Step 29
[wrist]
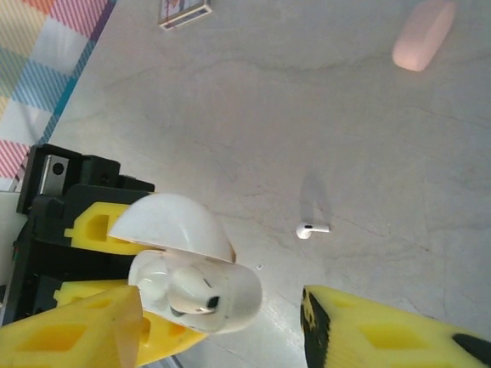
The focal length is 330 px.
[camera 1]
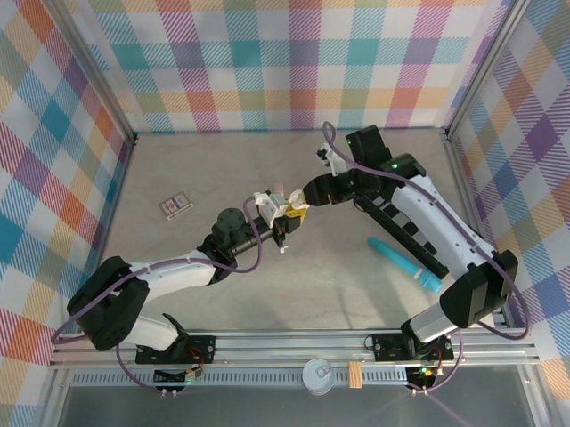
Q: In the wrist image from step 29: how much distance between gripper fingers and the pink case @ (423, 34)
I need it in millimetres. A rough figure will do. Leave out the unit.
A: 293
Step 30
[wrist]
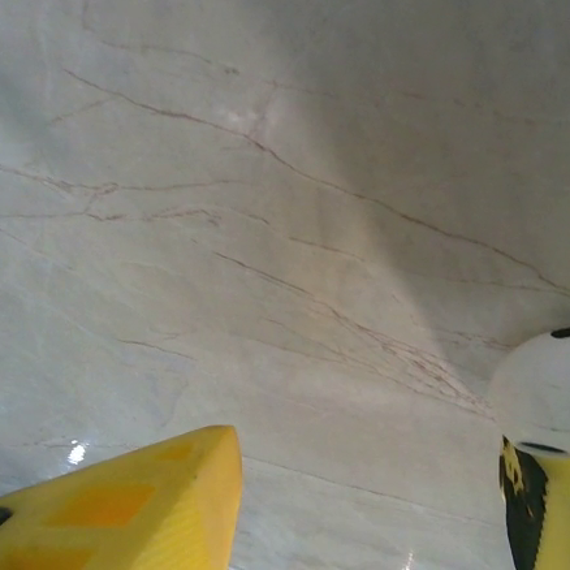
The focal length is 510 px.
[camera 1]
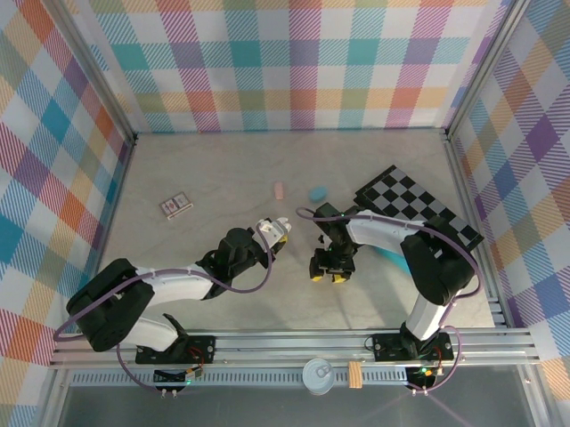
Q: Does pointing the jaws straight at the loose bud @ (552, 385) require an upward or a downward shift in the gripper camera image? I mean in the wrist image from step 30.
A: up
